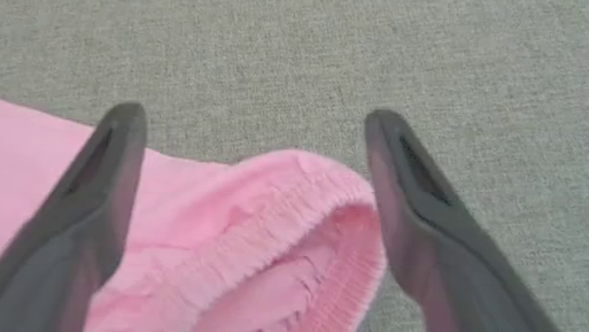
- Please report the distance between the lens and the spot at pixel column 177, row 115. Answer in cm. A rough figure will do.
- 21cm
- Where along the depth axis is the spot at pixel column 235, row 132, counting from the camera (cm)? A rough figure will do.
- 20cm
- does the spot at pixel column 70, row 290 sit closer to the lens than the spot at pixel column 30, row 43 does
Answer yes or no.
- yes
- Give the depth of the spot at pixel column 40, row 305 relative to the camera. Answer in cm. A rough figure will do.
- 7cm
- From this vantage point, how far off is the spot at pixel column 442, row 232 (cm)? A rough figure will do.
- 9cm
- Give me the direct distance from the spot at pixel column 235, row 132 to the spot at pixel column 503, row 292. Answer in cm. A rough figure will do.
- 14cm
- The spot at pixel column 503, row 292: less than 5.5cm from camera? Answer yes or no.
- no
